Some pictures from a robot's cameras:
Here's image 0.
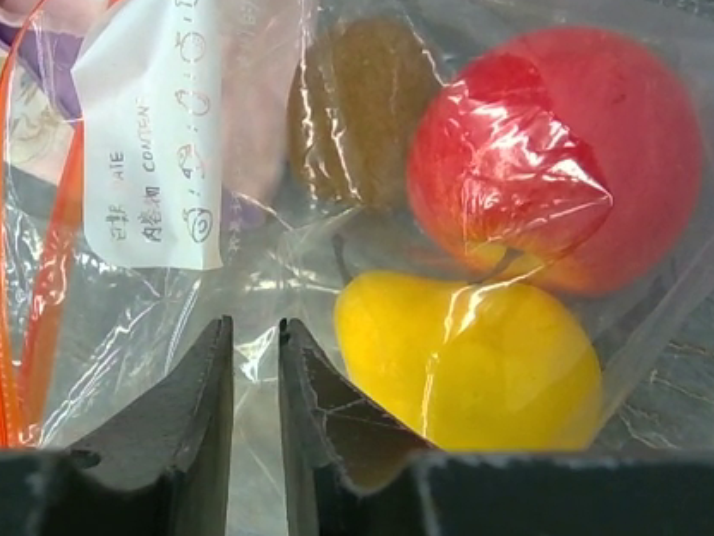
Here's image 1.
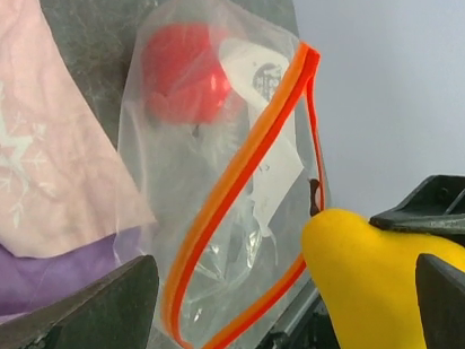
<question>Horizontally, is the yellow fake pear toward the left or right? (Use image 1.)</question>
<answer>right</answer>
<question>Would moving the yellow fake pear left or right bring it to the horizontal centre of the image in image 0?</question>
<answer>left</answer>
